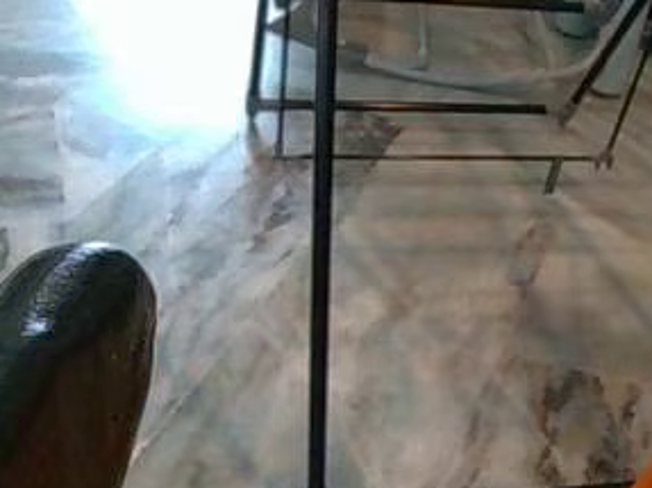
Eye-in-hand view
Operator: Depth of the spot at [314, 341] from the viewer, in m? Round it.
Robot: ~0.87 metres
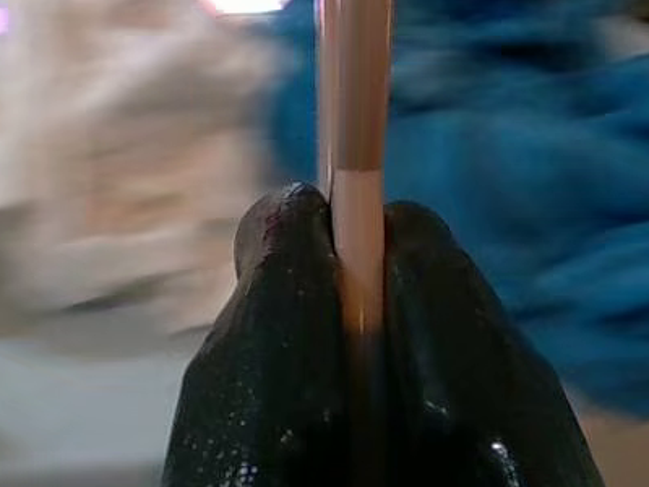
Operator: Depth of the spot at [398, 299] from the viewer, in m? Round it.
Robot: ~0.07 metres
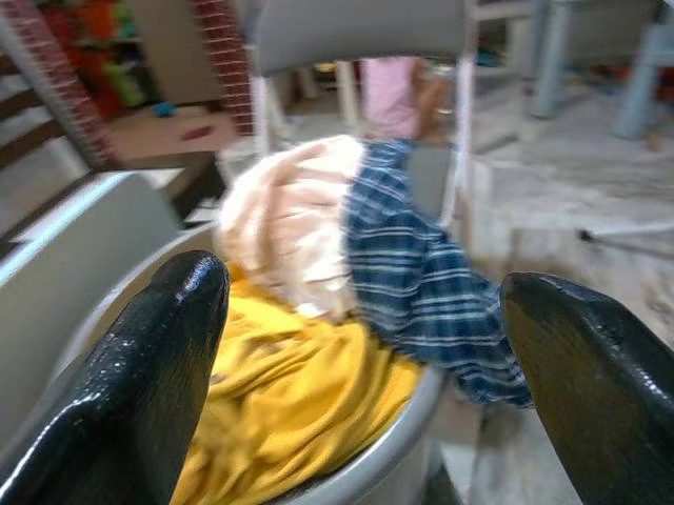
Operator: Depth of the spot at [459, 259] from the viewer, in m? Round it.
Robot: ~0.27 metres
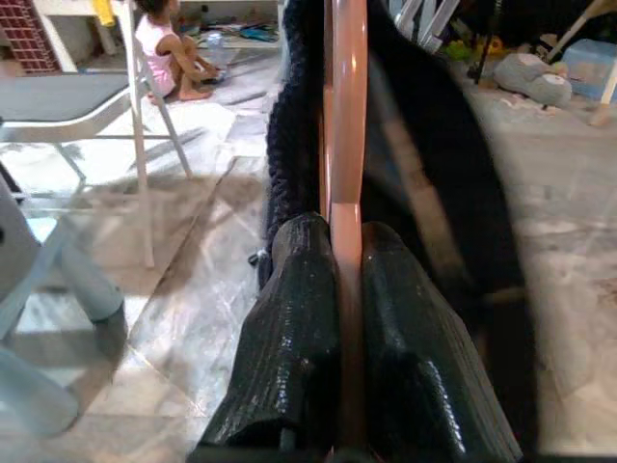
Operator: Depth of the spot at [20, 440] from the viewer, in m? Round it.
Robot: ~0.77 metres
